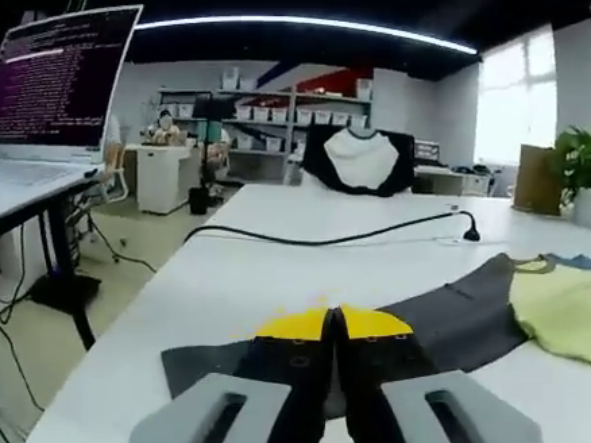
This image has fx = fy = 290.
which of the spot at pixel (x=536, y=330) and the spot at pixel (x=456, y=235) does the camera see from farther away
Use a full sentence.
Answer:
From the camera's viewpoint, the farther of the spot at pixel (x=536, y=330) and the spot at pixel (x=456, y=235) is the spot at pixel (x=456, y=235).
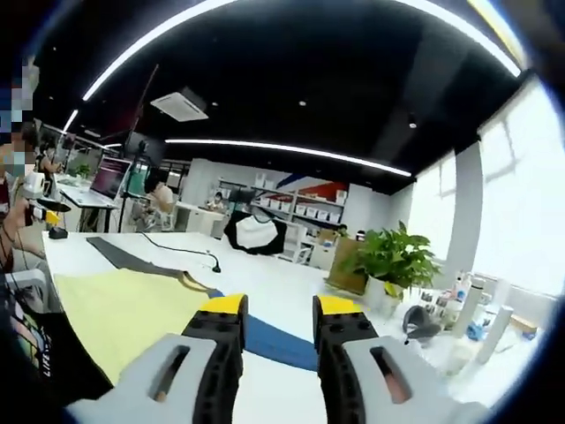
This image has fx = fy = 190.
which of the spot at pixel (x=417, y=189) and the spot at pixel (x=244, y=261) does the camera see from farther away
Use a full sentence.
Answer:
From the camera's viewpoint, the farther of the spot at pixel (x=417, y=189) and the spot at pixel (x=244, y=261) is the spot at pixel (x=417, y=189).
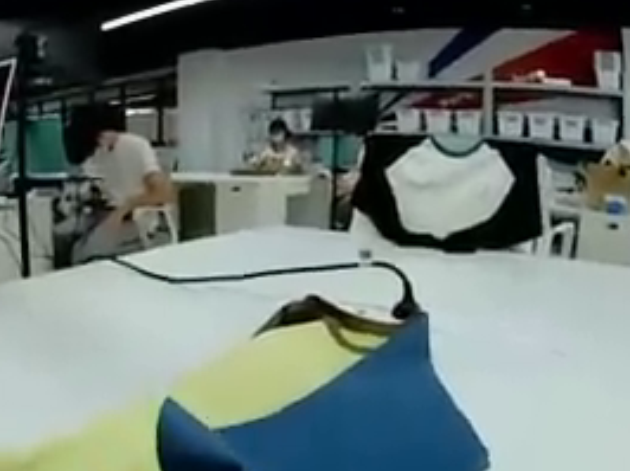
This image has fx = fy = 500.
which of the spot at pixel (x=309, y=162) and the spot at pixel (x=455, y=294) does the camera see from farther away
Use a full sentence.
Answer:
From the camera's viewpoint, the farther of the spot at pixel (x=309, y=162) and the spot at pixel (x=455, y=294) is the spot at pixel (x=309, y=162).
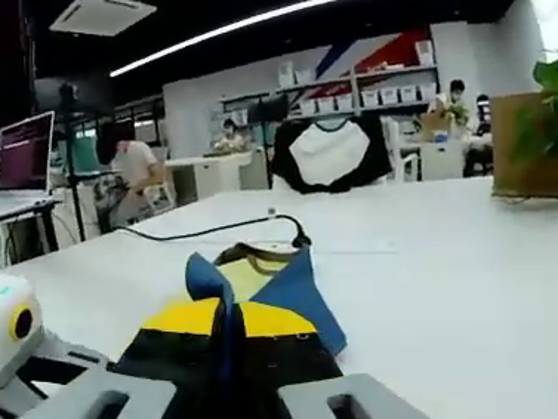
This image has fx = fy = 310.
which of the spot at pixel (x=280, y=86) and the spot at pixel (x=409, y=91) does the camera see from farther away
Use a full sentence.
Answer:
From the camera's viewpoint, the farther of the spot at pixel (x=280, y=86) and the spot at pixel (x=409, y=91) is the spot at pixel (x=280, y=86).
